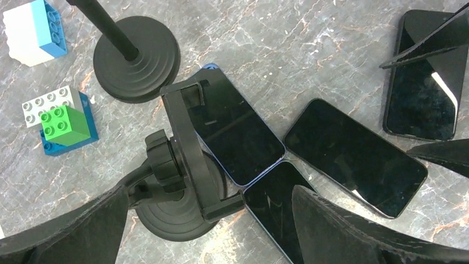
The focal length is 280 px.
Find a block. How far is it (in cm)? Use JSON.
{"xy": [64, 96], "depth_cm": 32.7}
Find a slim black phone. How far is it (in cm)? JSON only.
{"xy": [267, 195], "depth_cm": 31.3}
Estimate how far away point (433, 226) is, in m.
0.296
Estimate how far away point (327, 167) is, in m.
0.310
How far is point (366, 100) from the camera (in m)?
0.320
